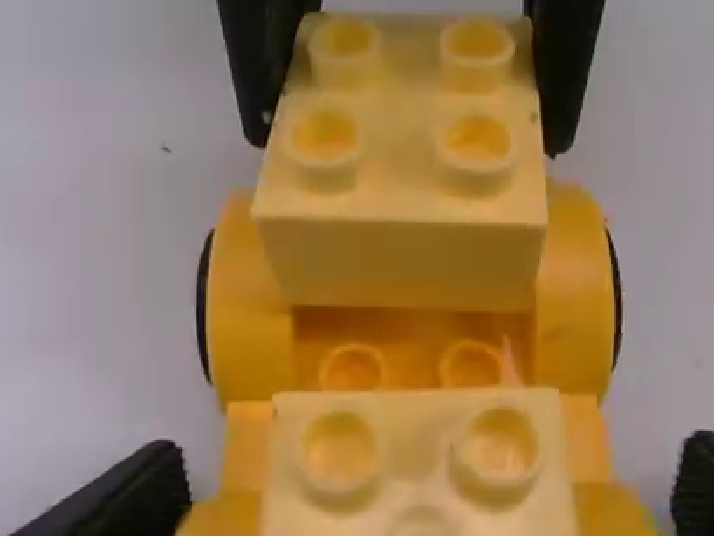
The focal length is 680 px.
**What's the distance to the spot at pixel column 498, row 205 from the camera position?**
2.8 in

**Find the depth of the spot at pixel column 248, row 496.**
3.3 in

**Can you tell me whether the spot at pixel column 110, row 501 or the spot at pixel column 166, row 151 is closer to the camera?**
the spot at pixel column 110, row 501

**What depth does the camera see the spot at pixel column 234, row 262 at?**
3.7 in

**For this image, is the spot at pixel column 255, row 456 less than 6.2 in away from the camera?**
yes

